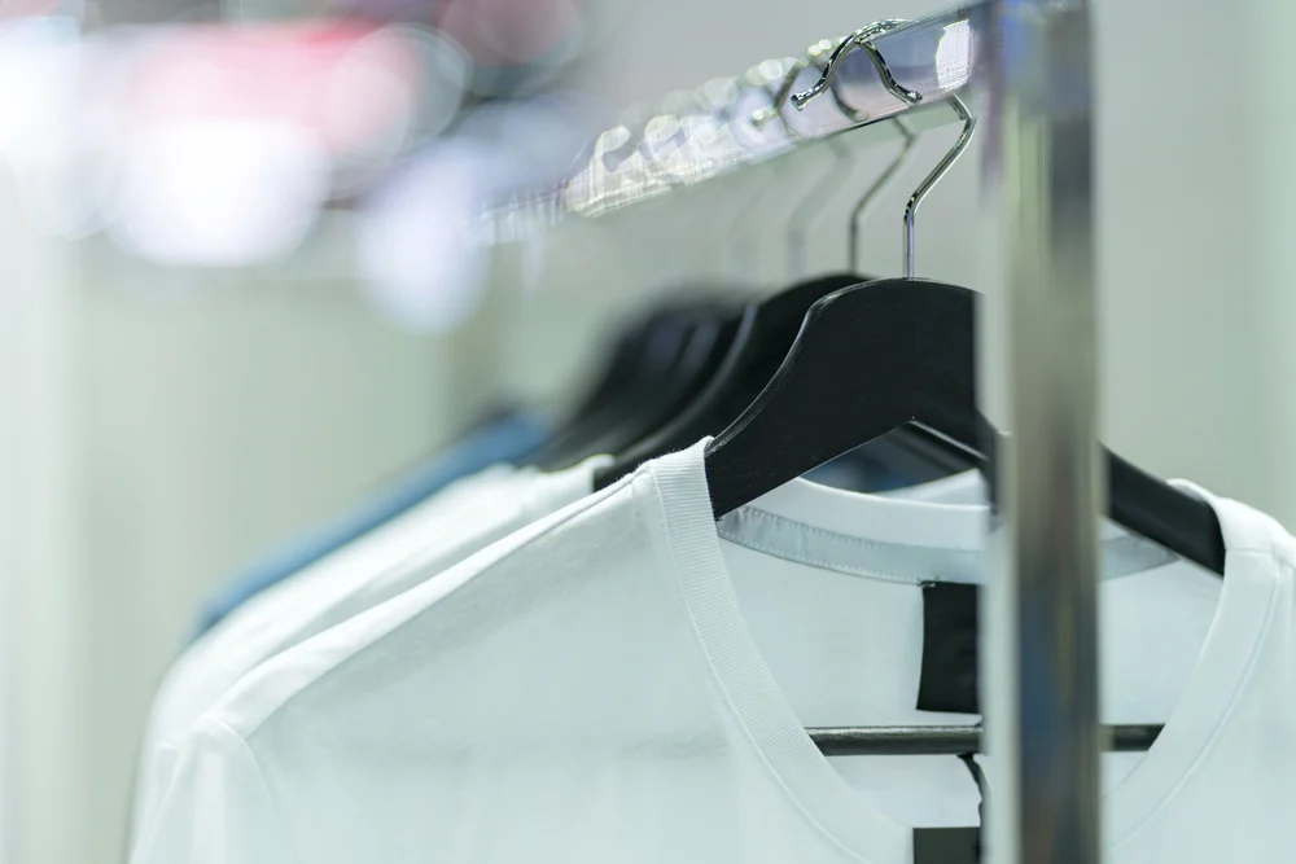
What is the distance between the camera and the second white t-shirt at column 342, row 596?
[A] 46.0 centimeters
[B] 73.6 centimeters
[B] 73.6 centimeters
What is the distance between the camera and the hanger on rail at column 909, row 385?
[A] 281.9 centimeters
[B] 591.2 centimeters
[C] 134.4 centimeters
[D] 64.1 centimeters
[D] 64.1 centimeters
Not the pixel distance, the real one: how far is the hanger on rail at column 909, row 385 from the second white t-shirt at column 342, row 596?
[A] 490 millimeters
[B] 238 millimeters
[B] 238 millimeters
